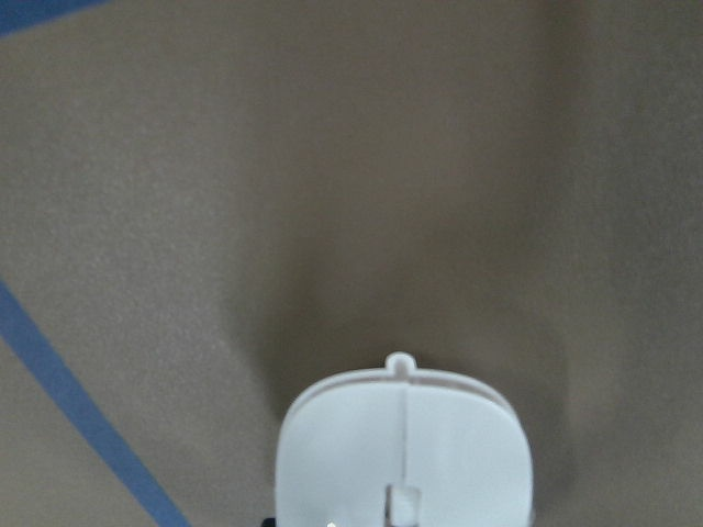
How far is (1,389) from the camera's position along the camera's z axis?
0.443 feet

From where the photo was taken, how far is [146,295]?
11.7cm

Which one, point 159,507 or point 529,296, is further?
point 159,507

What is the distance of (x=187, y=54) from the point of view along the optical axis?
3.47 inches

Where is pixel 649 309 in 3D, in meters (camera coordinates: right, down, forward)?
(0.068, 0.010, 0.116)

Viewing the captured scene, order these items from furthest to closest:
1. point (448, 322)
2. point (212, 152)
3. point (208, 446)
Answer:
1. point (208, 446)
2. point (448, 322)
3. point (212, 152)

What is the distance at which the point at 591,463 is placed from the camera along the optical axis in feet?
0.481

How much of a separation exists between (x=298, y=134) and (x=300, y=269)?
3.1 centimetres

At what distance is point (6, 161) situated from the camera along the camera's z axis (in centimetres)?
10.0

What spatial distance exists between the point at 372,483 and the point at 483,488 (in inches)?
1.11

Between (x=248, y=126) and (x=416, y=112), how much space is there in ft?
0.102

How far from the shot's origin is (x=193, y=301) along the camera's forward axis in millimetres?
118

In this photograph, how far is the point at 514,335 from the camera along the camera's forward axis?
12.1 cm

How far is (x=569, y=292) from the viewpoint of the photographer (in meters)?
0.114

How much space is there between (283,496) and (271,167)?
0.087m

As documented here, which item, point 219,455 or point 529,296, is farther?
point 219,455

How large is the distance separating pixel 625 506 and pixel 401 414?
0.090m

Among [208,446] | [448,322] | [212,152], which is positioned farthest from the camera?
[208,446]

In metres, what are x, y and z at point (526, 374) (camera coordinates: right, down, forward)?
(0.044, 0.027, 0.128)

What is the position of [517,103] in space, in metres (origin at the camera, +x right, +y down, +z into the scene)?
(0.030, -0.029, 0.092)

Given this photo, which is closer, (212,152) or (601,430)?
(212,152)

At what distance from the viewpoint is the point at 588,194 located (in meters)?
0.101

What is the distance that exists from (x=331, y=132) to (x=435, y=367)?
65 millimetres
